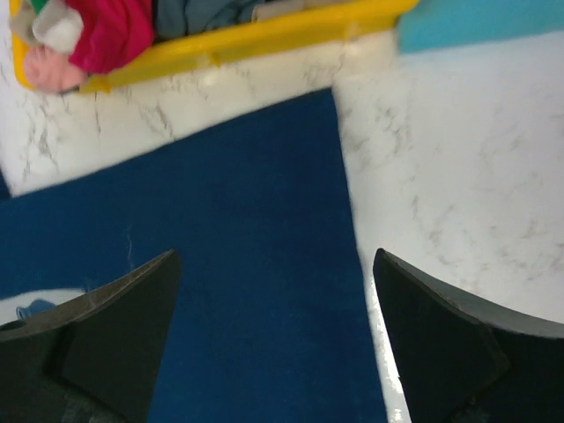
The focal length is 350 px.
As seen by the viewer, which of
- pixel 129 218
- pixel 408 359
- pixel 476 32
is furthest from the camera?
pixel 129 218

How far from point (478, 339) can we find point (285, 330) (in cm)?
27.6

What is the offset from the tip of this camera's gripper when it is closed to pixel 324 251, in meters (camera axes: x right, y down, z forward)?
(0.044, 0.016, 0.176)

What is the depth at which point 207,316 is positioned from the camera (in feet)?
1.132

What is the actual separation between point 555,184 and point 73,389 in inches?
14.17

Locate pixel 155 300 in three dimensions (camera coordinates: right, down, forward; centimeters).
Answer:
(-4.4, 3.1, 12.1)

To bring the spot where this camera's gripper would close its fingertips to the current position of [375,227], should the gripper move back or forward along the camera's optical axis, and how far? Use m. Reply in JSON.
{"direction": "forward", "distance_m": 0.169}

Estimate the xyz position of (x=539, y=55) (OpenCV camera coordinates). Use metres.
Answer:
(0.225, -0.136, 0.296)

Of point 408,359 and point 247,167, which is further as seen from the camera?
point 247,167

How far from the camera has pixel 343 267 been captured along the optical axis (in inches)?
12.65

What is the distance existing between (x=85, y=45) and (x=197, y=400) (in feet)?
1.084

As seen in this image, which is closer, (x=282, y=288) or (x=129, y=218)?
(x=282, y=288)

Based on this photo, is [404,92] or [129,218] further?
[129,218]

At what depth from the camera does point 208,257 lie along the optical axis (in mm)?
346

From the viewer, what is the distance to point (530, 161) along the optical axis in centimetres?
29.5

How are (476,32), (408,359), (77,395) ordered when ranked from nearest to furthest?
(77,395)
(408,359)
(476,32)

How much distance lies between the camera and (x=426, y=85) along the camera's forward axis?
0.313 meters

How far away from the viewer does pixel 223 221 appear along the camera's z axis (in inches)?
13.56

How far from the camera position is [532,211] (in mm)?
294

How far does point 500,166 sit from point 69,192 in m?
0.433

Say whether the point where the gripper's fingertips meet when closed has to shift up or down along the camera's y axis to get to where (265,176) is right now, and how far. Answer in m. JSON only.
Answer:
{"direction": "up", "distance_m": 0.056}

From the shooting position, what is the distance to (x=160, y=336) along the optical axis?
0.126m

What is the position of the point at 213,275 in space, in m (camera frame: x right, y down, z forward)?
(-0.067, 0.063, 0.345)

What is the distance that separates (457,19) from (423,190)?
146 millimetres

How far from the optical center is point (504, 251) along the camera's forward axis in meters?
0.297

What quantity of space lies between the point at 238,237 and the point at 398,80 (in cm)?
21.3

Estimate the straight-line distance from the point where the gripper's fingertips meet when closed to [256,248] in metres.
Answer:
0.191
